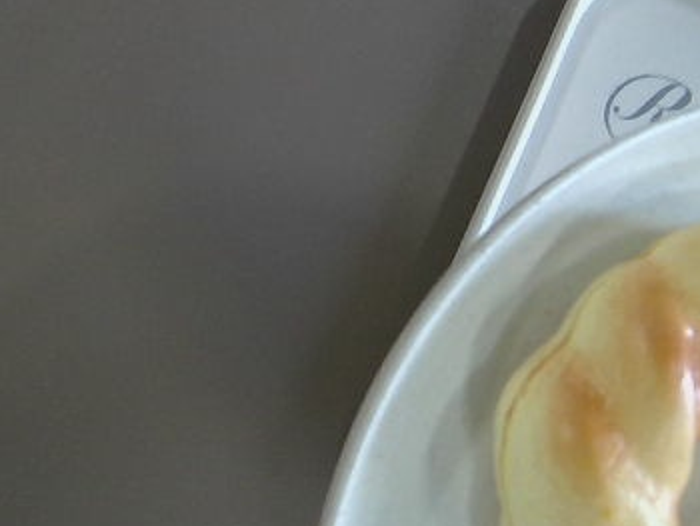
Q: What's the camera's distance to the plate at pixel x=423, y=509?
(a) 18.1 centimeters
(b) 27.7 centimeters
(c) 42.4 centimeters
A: (a)
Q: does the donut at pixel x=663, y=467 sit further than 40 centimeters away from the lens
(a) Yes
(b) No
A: (b)
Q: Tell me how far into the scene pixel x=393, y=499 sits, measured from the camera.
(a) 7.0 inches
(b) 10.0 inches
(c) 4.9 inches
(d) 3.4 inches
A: (a)
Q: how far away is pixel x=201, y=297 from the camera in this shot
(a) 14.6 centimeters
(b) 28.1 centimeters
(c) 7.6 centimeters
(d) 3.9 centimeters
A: (b)
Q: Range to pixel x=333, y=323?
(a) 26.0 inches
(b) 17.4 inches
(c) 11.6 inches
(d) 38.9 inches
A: (c)
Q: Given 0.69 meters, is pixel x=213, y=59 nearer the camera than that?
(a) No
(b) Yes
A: (b)
